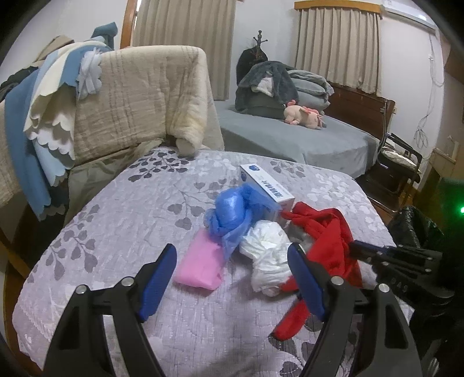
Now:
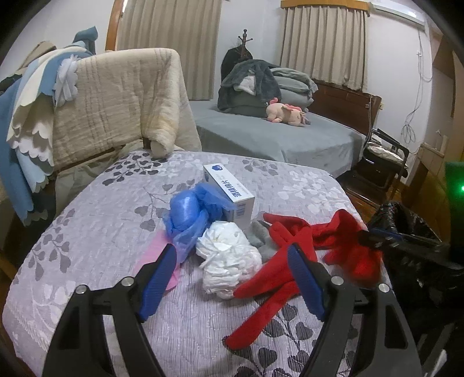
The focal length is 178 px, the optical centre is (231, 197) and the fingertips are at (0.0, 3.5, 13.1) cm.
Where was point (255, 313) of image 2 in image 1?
[293, 310]
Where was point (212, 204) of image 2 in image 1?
[258, 203]
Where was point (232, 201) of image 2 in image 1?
[275, 201]
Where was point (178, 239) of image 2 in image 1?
[227, 238]
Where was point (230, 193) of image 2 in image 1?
[272, 193]
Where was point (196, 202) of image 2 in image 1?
[243, 201]
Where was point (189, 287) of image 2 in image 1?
[232, 286]
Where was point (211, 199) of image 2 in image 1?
[257, 198]
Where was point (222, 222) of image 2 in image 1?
[267, 222]
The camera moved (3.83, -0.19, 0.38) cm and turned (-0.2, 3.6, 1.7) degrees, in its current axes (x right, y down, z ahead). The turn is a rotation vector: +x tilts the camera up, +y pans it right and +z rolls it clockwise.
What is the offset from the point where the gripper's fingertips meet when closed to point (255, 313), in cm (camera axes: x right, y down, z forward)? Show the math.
Same point in image 1: (293, 310)
Lens distortion: too large to triangulate
Estimated depth ~ 13.8 cm
Right of the camera ~ 2.2 cm
Down from the camera ~ 10.7 cm
From the fingertips = (right, down, depth) - fingertips = (2.2, 10.7, 13.8) - (0.0, 3.5, 13.1) = (2.2, 7.2, 0.7) cm
Between the fingers? no
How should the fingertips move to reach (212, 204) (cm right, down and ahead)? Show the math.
Same point in image 1: (258, 203)
Lens distortion: small
With the camera's turn undone = (258, 203) rotated by (0.2, -3.6, -1.7) degrees = (247, 202)
Disparity in x = 247 - 212 = 35 px
Pixels from centre = 247 - 231 = 16 px
Depth = (focal length * move right - pixels from centre * move ahead) / disparity = (178 * 3.83 - 16 * 0.38) / 35 = (681.74 - 6.08) / 35 = 675.66 / 35 = 19.3 cm
Right of the camera = (x - centre x) * depth / focal length = (212 - 231) * 19.3 / 178 = -2.1 cm
Down from the camera = (y - centre y) * depth / focal length = (204 - 197) * 19.3 / 178 = 0.8 cm
From the fingertips = (right, down, depth) - fingertips = (-2.1, 0.8, 19.3) - (0.0, 3.5, 13.1) = (-2.1, -2.7, 6.2) cm
Between the fingers? no
